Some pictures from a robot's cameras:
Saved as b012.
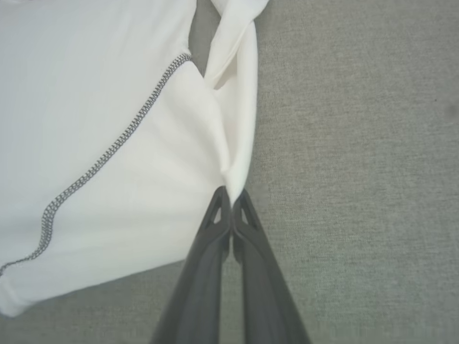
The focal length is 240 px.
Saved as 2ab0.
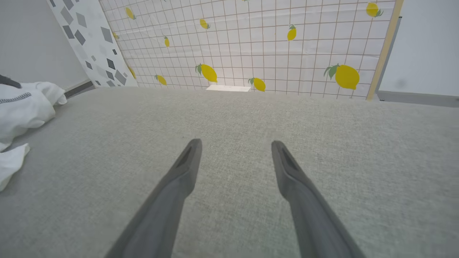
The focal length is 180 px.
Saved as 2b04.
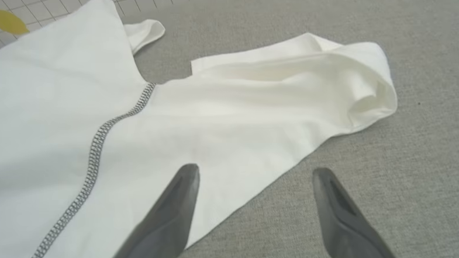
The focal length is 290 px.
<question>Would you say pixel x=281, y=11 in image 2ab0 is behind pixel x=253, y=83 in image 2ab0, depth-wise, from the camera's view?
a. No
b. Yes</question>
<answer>a. No</answer>
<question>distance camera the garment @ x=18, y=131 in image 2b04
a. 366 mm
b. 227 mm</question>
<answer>b. 227 mm</answer>
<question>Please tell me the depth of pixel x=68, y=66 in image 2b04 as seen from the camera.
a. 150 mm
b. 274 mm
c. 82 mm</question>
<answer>b. 274 mm</answer>
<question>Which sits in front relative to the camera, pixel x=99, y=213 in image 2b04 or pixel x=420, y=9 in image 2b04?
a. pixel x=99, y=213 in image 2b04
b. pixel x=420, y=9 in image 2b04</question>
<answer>a. pixel x=99, y=213 in image 2b04</answer>
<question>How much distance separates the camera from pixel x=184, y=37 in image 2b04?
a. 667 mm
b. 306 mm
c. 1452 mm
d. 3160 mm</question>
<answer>b. 306 mm</answer>
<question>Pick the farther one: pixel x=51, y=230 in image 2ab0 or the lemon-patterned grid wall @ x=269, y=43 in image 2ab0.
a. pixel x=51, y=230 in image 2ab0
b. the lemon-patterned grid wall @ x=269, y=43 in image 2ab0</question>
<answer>b. the lemon-patterned grid wall @ x=269, y=43 in image 2ab0</answer>
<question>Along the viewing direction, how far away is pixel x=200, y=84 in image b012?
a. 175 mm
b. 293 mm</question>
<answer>a. 175 mm</answer>
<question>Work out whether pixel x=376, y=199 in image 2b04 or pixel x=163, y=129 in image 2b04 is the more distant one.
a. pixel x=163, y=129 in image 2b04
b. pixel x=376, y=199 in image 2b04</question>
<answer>a. pixel x=163, y=129 in image 2b04</answer>
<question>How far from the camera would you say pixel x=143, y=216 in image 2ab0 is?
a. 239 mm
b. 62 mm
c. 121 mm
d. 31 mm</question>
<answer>b. 62 mm</answer>
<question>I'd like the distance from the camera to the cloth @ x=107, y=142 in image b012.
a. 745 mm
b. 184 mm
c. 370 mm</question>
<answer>b. 184 mm</answer>
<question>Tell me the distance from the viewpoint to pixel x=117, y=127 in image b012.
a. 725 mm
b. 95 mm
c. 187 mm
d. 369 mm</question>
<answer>c. 187 mm</answer>
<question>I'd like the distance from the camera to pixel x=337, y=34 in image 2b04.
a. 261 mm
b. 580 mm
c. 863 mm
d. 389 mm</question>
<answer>a. 261 mm</answer>
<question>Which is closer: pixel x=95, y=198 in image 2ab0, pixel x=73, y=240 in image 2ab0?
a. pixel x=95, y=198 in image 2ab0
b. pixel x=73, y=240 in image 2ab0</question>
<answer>b. pixel x=73, y=240 in image 2ab0</answer>
